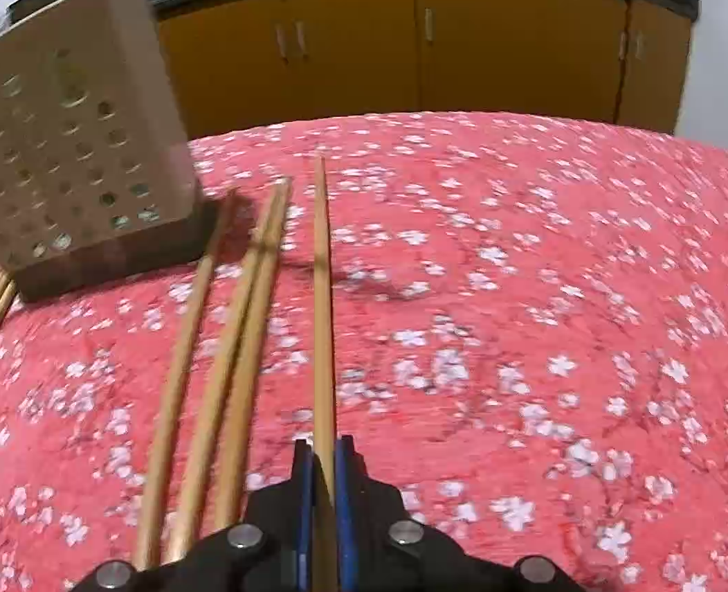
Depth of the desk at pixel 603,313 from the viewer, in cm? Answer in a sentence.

The camera sees the desk at pixel 603,313 at a depth of 16.2 centimetres.

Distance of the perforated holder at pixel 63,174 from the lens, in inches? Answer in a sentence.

From where the picture was taken, the perforated holder at pixel 63,174 is about 6.0 inches away.

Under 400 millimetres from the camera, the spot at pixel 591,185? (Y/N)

Y

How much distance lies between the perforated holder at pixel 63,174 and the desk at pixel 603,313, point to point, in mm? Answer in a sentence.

The perforated holder at pixel 63,174 and the desk at pixel 603,313 are 245 millimetres apart.

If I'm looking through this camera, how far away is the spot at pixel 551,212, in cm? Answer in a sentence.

In camera coordinates, the spot at pixel 551,212 has a depth of 21.6 centimetres.

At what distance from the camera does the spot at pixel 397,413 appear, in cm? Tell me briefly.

The depth of the spot at pixel 397,413 is 13.5 centimetres.

